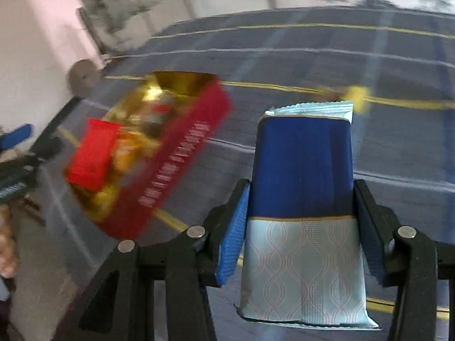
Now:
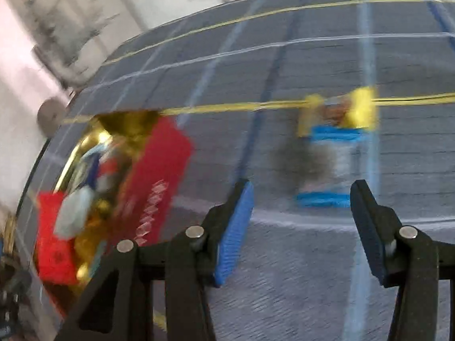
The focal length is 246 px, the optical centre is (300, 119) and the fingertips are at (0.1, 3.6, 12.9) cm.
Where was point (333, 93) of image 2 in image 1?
[340, 88]
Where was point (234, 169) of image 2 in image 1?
[258, 125]
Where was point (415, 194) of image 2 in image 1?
[377, 158]
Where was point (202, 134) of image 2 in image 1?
[239, 100]
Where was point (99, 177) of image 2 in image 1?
[150, 115]
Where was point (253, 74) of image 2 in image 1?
[284, 66]
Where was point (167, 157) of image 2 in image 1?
[210, 110]
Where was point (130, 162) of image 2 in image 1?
[174, 112]
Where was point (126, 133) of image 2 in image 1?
[175, 91]
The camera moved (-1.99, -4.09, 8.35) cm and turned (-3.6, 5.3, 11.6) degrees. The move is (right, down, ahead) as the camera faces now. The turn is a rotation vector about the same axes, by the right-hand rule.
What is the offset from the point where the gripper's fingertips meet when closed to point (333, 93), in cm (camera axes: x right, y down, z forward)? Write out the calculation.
In image 1: (340, 88)
Lens distortion: small
With the camera's turn undone = (340, 88) rotated by (3.6, -5.3, -11.6) degrees = (309, 67)
Disparity in y = 67 - 93 = -26 px
Pixels from centre = 67 - 119 = -52 px
Depth = (focal length * move down - pixels from centre * move ahead) / disparity = (246 * (-4.09) - (-52) * 8.35) / (-26) = (-1006.14 - (-434.2)) / (-26) = -571.94 / (-26) = 22.0 cm
Right of the camera = (x - centre x) * depth / focal length = (333 - 300) * 22.0 / 246 = 3.0 cm
Down from the camera = (y - centre y) * depth / focal length = (93 - 119) * 22.0 / 246 = -2.3 cm
Offset = (right, down, depth) - fingertips = (3.0, -2.3, 22.0) - (0.1, 3.6, 12.9) = (2.9, -5.9, 9.1) cm
Would closing now pinch that exact spot? no
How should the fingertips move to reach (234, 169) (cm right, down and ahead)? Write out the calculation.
In image 1: (258, 125)
Lens distortion: small
With the camera's turn undone = (258, 125) rotated by (3.6, -5.3, -11.6) degrees = (235, 120)
Disparity in y = 120 - 169 = -49 px
Pixels from centre = 120 - 119 = 1 px
Depth = (focal length * move down - pixels from centre * move ahead) / disparity = (246 * (-4.09) - 1 * 8.35) / (-49) = (-1006.14 - 8.35) / (-49) = -1014.49 / (-49) = 20.7 cm
Right of the camera ~ -5.8 cm
Down from the camera ~ 4.5 cm
Offset = (right, down, depth) - fingertips = (-5.8, 4.5, 20.7) - (0.1, 3.6, 12.9) = (-5.9, 0.9, 7.8) cm
Would closing now pinch that exact spot? no
